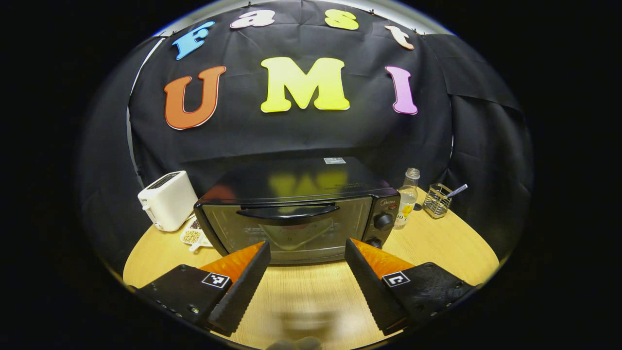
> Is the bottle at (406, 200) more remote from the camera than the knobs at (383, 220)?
yes
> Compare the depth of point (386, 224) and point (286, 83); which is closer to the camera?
point (386, 224)
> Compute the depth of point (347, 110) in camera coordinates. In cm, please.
51.6 centimeters
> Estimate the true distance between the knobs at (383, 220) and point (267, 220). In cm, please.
16.7 centimeters
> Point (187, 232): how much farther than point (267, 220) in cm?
13.5 centimeters
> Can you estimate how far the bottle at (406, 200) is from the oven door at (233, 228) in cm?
36.3 centimeters
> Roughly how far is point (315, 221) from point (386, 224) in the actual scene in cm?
11.4 centimeters
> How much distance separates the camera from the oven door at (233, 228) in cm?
21.1 centimeters
